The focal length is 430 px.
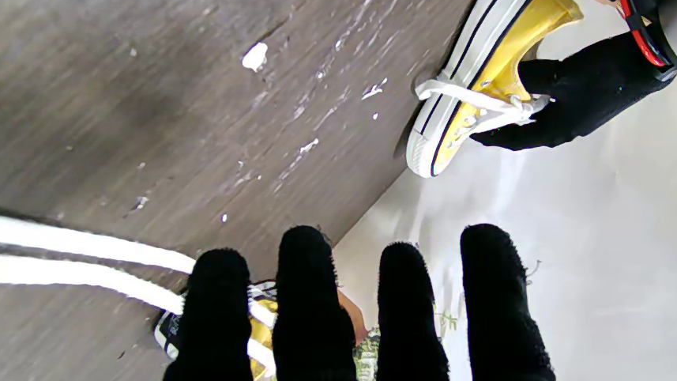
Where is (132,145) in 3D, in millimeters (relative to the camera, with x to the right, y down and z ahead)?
(-67, -15, 150)

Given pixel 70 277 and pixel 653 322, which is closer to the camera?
pixel 70 277

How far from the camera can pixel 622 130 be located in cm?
57.1

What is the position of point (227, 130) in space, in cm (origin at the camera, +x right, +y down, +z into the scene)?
(-4.6, -2.5, 19.1)

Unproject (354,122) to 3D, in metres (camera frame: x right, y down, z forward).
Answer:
(0.012, -0.048, 0.314)

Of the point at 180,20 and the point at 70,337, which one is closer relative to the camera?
the point at 180,20

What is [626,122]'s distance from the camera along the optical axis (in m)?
0.578

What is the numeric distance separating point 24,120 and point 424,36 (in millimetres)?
253

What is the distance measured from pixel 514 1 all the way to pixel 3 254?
0.312 meters

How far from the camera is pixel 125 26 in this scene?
11.7 centimetres

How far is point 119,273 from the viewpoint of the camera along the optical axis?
191 mm

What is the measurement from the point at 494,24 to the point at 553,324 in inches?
16.02

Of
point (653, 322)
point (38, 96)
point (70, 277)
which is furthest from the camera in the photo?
point (653, 322)

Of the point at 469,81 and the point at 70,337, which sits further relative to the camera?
the point at 469,81

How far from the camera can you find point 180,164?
0.592 ft

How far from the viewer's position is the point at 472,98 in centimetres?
35.1

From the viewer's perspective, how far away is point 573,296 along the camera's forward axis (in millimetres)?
535

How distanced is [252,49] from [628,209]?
57.8 cm

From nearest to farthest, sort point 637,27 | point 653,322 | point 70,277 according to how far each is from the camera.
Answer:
point 70,277 → point 637,27 → point 653,322

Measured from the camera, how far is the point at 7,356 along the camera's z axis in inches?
6.91

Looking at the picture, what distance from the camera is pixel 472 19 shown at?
1.042ft

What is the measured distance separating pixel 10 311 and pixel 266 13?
136 mm

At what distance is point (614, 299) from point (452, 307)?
0.217 meters
